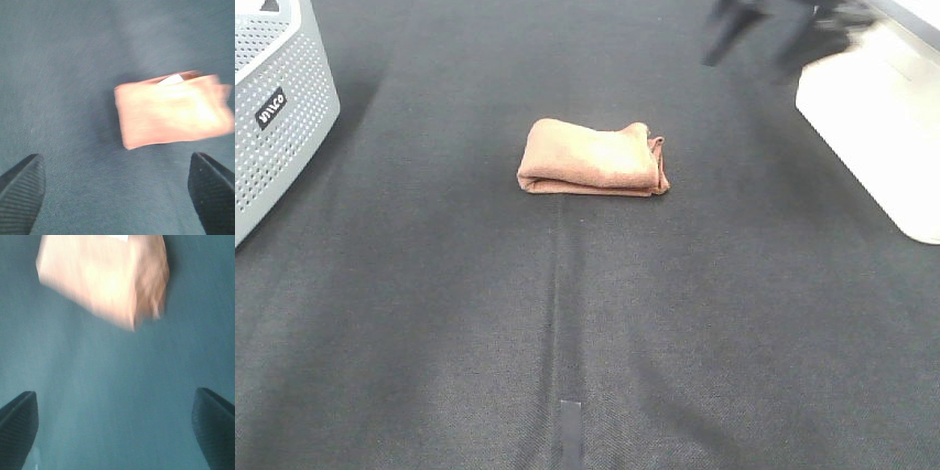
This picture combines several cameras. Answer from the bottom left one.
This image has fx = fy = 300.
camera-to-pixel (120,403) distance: 13 inches
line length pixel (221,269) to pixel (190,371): 4 inches
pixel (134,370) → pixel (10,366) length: 6 inches
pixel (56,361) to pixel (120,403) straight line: 4 inches
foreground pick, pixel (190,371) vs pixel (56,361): Pixel (190,371)
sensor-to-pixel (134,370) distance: 12 inches
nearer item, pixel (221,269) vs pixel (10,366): Pixel (221,269)
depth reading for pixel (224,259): 11 inches
